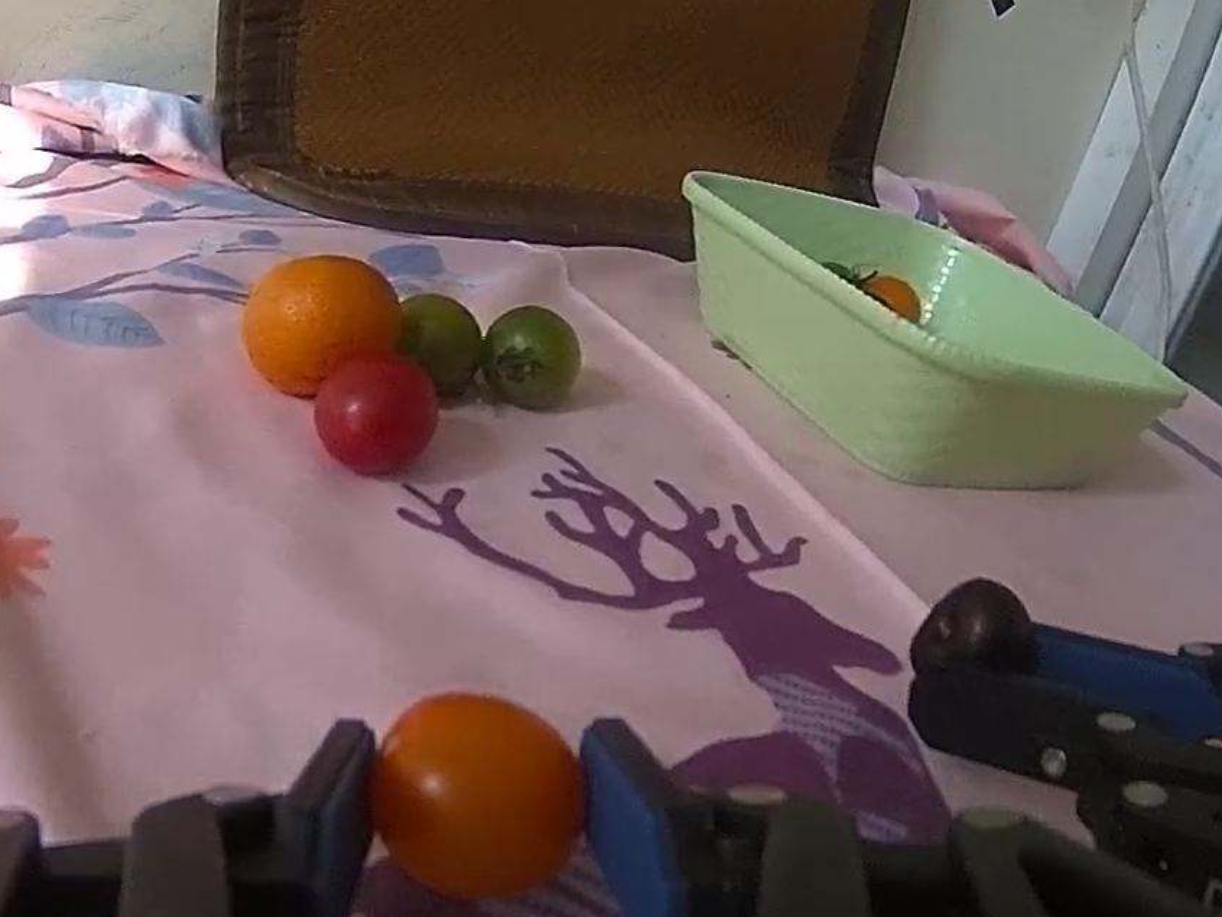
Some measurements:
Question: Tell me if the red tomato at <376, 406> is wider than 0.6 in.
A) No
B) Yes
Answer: B)

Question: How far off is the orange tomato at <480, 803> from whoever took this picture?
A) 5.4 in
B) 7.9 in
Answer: A)

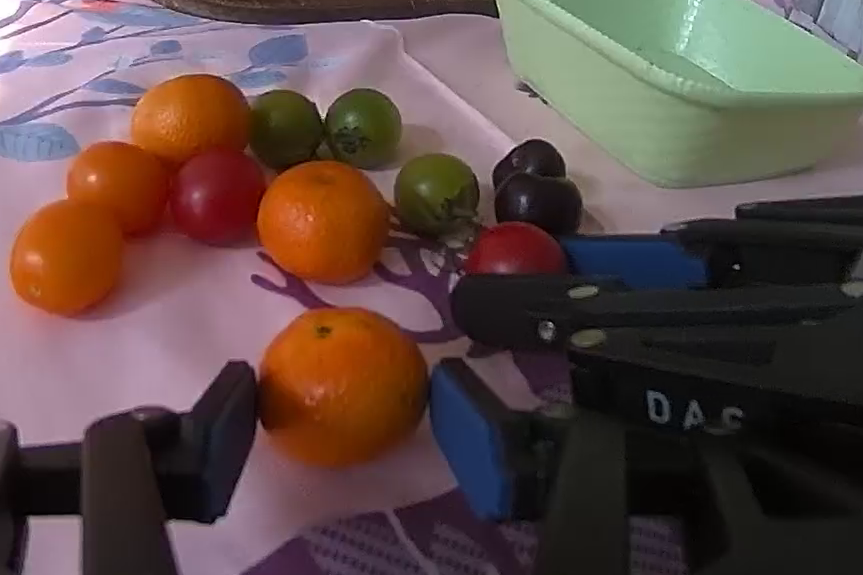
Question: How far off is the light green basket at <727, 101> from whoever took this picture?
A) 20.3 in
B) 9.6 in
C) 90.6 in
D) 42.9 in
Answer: B)

